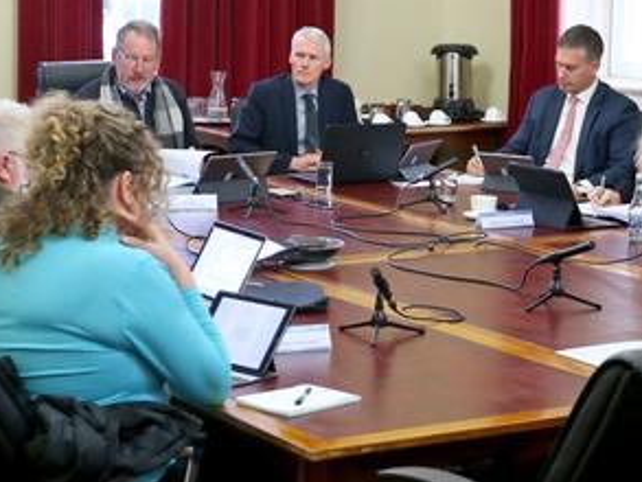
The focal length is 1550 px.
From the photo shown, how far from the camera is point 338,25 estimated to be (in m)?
8.18

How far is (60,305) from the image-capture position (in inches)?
102

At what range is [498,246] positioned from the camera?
437cm

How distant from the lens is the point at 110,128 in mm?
2732

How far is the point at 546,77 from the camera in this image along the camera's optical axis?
7.55 meters

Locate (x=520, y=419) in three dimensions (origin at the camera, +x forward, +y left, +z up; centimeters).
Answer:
(266, -34, -31)

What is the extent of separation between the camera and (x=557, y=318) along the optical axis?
11.3 feet

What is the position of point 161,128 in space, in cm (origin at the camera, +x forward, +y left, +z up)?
(608, 63, 44)

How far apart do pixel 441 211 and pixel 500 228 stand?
385 mm

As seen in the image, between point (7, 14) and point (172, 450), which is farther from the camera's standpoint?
point (7, 14)

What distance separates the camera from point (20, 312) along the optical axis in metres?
2.62

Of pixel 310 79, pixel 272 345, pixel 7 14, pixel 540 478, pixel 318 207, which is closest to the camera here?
pixel 540 478

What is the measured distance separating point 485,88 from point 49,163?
18.7 ft

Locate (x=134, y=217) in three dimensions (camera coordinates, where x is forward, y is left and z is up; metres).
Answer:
(2.82, 0.34, 0.04)

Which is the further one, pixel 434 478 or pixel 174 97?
pixel 174 97

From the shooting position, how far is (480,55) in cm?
817

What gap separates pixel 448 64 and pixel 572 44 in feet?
7.39

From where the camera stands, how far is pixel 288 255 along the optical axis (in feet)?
13.1

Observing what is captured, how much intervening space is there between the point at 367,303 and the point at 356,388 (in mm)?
751

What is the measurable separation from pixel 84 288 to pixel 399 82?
5.92 meters

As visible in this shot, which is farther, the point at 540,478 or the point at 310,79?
the point at 310,79

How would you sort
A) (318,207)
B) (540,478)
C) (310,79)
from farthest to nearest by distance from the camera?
(310,79) > (318,207) > (540,478)

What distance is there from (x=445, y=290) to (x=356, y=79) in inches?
182
